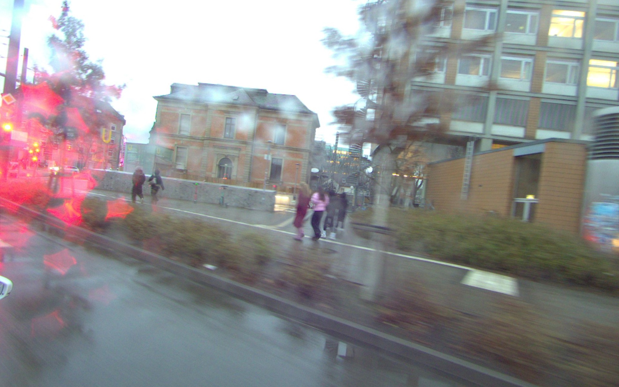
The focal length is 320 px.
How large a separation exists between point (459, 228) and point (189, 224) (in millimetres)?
7735

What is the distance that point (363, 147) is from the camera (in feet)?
15.4

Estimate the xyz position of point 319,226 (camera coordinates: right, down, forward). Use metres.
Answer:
(0.25, 0.74, 10.15)

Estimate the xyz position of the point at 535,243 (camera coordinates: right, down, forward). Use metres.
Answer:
(5.82, 1.05, 8.27)

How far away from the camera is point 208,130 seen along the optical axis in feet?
128

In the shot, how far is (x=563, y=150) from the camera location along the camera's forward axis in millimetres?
14128

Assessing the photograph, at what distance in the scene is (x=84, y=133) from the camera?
11.4m

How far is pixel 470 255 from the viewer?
8769 millimetres

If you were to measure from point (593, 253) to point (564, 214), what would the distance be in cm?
775

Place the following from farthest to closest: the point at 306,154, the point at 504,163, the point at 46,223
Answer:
the point at 306,154, the point at 504,163, the point at 46,223

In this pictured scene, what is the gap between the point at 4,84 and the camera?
15274 millimetres

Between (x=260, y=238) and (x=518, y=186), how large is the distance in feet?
51.3

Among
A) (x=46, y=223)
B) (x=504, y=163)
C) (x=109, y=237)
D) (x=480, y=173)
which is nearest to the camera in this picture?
(x=109, y=237)

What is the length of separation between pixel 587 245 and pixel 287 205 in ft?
84.3

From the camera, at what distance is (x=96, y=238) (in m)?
7.15

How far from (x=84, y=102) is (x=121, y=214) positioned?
5.51 m

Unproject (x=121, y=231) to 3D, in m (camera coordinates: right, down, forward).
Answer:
(-4.52, 0.68, 7.57)

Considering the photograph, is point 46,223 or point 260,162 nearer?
point 46,223

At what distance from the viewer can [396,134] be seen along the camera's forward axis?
4136 mm

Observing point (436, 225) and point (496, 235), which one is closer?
point (496, 235)

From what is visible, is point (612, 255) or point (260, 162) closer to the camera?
point (612, 255)

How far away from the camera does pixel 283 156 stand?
128 feet

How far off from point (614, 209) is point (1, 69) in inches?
945
